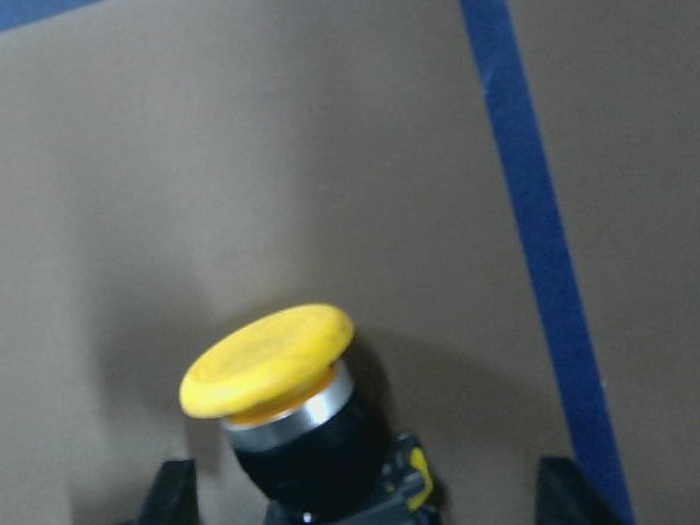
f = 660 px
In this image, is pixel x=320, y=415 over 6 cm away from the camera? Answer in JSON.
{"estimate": true}
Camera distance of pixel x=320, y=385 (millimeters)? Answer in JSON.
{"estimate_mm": 135}
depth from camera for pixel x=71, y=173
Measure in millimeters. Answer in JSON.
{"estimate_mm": 154}
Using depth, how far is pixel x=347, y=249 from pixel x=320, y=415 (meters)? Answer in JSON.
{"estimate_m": 0.041}
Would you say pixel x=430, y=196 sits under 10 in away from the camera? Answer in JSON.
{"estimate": true}
